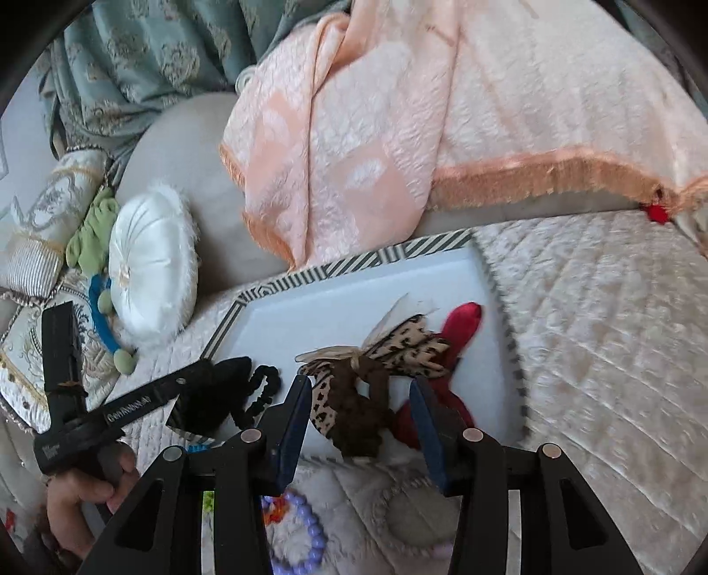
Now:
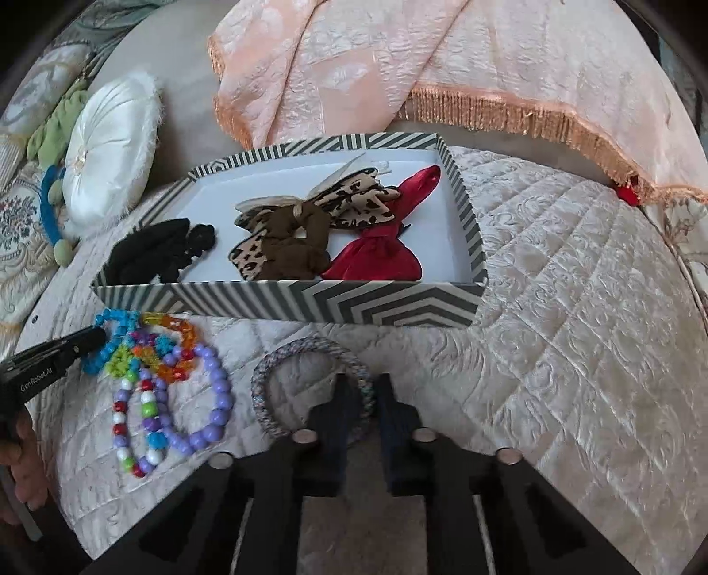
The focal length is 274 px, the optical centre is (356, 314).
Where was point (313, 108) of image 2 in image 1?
[343, 213]
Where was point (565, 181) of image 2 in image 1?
[600, 233]
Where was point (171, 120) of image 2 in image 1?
[206, 233]
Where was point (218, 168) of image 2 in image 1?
[265, 292]
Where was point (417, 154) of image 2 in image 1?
[455, 255]
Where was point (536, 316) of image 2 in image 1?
[584, 431]
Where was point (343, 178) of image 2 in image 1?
[392, 329]
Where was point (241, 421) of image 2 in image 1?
[334, 555]
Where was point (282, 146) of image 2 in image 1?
[323, 268]
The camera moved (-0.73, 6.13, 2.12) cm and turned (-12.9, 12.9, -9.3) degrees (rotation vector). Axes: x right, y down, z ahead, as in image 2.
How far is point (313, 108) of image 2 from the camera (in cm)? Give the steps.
In image 1: (343, 213)
Lens distortion: too large to triangulate
Depth by eye: about 30.5 cm
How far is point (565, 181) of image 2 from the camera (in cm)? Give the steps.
In image 1: (600, 233)
Lens distortion: too large to triangulate
Depth by eye: about 24.1 cm
